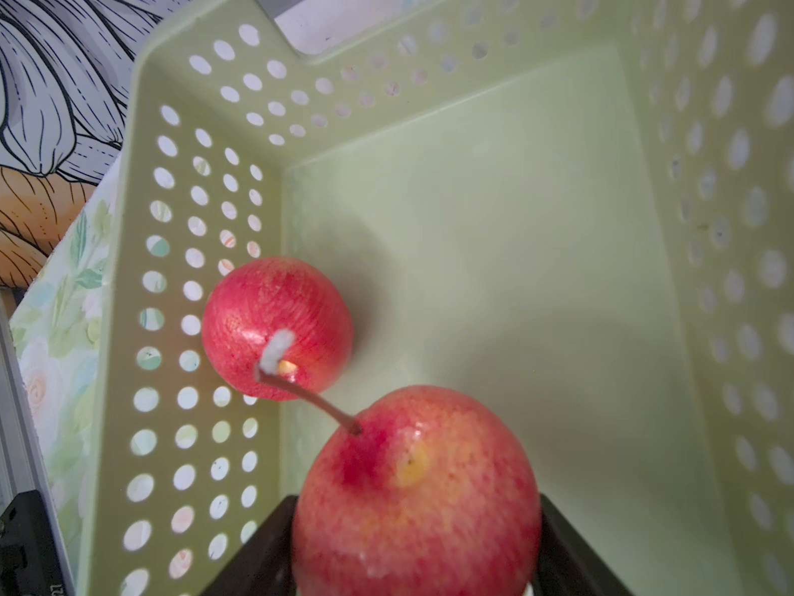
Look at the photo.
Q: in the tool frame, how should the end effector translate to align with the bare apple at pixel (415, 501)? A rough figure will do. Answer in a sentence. Lining up the fingers on the bare apple at pixel (415, 501) means moving them 0 cm left and 2 cm up.
